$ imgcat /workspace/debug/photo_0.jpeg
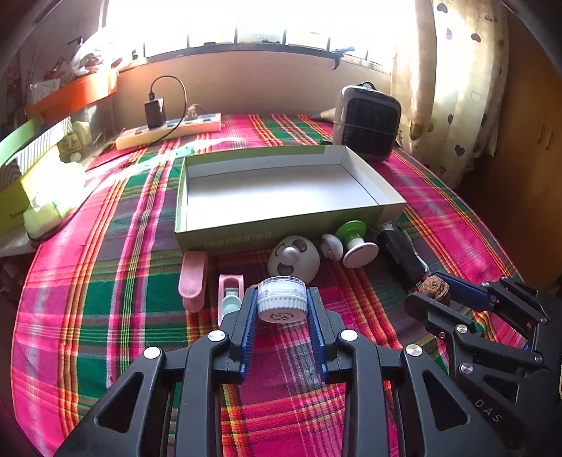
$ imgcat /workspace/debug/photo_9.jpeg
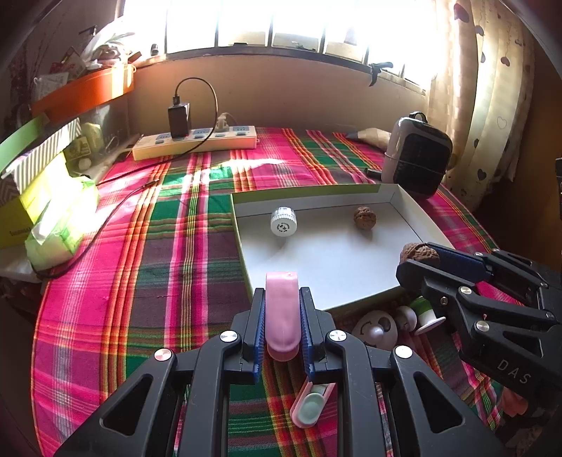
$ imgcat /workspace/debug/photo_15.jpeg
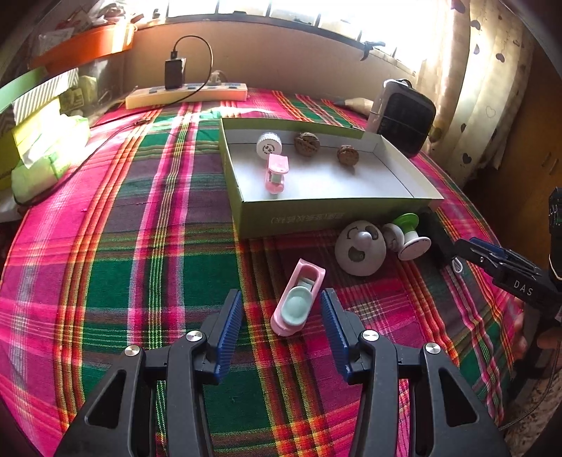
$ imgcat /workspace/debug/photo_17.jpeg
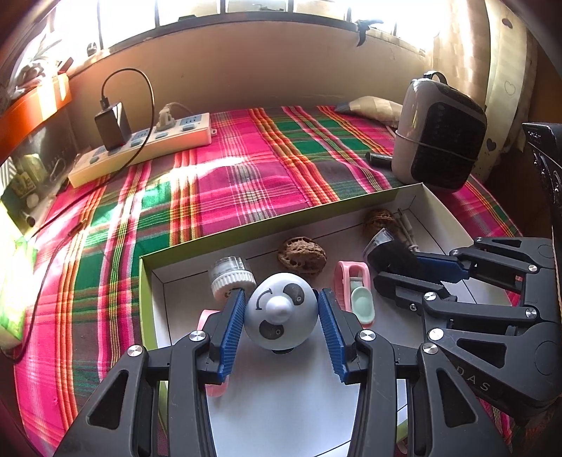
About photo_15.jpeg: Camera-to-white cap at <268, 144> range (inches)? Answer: 8.2 inches.
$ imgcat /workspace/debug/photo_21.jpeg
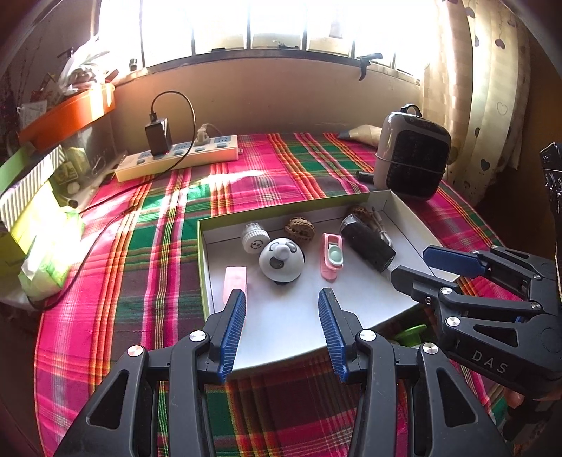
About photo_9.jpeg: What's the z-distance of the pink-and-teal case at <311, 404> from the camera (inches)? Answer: 4.2 inches.
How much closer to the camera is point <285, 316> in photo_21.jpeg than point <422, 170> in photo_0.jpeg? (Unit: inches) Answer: 8.3 inches.
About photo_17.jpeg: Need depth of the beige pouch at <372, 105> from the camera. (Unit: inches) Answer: 13.2 inches.
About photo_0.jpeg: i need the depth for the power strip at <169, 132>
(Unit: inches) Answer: 14.9 inches.
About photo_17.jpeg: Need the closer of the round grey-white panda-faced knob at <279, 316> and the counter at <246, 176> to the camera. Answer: The round grey-white panda-faced knob.
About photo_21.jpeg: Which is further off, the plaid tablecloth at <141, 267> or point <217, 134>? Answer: Point <217, 134>.
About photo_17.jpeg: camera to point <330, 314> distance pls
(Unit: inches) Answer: 3.7 inches.
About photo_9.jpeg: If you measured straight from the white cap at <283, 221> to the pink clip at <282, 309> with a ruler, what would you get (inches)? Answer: 4.9 inches.
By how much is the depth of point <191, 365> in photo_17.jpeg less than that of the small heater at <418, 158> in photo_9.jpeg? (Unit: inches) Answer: 8.6 inches.
